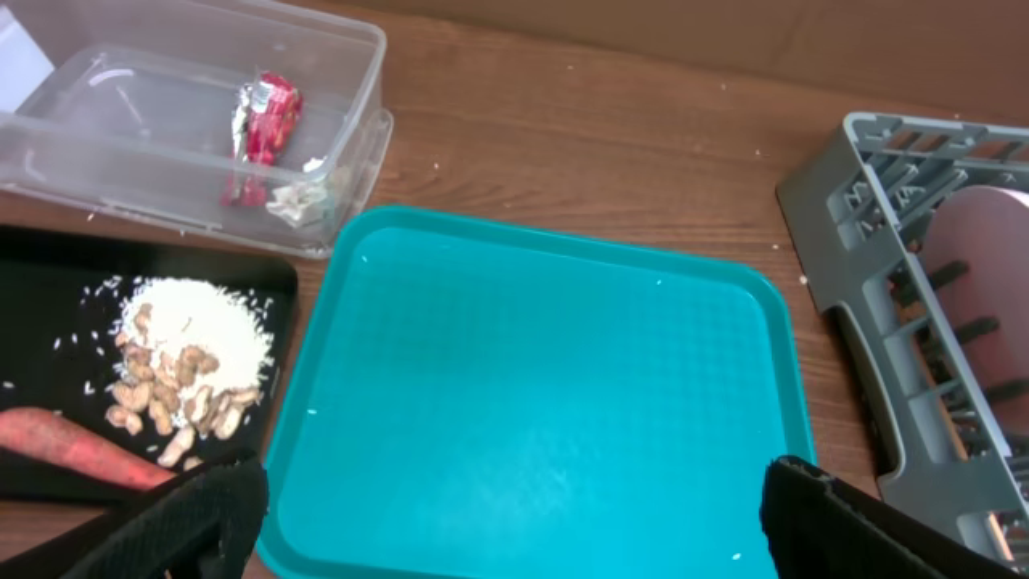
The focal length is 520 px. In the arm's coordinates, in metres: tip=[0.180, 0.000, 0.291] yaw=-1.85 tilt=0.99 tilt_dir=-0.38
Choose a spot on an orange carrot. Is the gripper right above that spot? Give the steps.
Orange carrot: pixel (40, 435)
Going straight down, the gripper lands at: (440, 561)
Error right in the picture ≈ -0.253 m
Error up in the picture ≈ 0.062 m
Picture right, in the arm's axes = (cos(yaw), sin(yaw)) = (cos(-1.85), sin(-1.85)) = (-0.276, -0.961)
Picture up, in the arm's axes = (-sin(yaw), cos(yaw)) = (0.961, -0.276)
Move = error right × picture right + error up × picture up = -0.253 × (-0.276, -0.961) + 0.062 × (0.961, -0.276) = (0.129, 0.226) m
Target = tip + move = (0.180, 0.000) + (0.129, 0.226) = (0.309, 0.226) m
Length of the move = √(0.129² + 0.226²) = 0.260 m
Lined up (within 0.02 m)? 0.260 ≥ 0.02, so no
